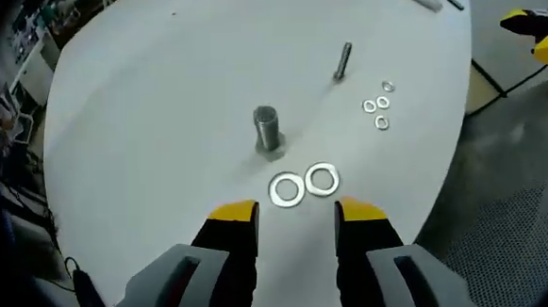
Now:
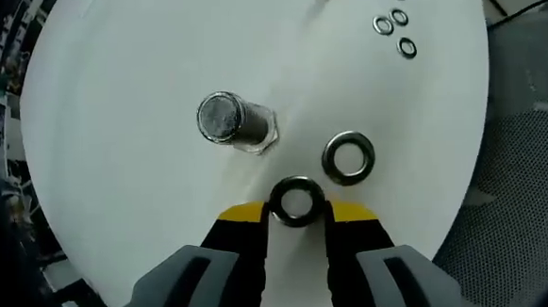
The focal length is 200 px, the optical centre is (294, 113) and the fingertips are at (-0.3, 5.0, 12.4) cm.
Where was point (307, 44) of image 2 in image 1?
[315, 108]
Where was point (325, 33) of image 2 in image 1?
[329, 104]
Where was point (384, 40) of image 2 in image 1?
[366, 116]
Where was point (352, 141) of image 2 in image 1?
[327, 170]
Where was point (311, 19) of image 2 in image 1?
[323, 94]
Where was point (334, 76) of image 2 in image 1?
[326, 130]
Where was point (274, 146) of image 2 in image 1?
[281, 156]
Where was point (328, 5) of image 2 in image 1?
[336, 87]
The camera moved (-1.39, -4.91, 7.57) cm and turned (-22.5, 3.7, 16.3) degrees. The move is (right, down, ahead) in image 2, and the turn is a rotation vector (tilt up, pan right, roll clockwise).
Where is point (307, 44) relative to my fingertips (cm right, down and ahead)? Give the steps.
Match in image 1: (315, 108)
Lens distortion: too large to triangulate
Depth ≈ 14.0 cm
Right of the camera ≈ 0.9 cm
Down from the camera ≈ -5.1 cm
From the fingertips = (right, down, depth) - fingertips = (0.9, -5.1, 14.0) - (-0.3, 5.0, 12.4) = (1.2, -10.1, 1.6) cm
Would closing now pinch that exact spot? no
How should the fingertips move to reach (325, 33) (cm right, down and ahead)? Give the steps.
Match in image 1: (329, 104)
Lens distortion: too large to triangulate
Depth ≈ 14.2 cm
Right of the camera ≈ 2.4 cm
Down from the camera ≈ -6.1 cm
From the fingertips = (right, down, depth) - fingertips = (2.4, -6.1, 14.2) - (-0.3, 5.0, 12.4) = (2.7, -11.1, 1.8) cm
Would closing now pinch that exact spot? no
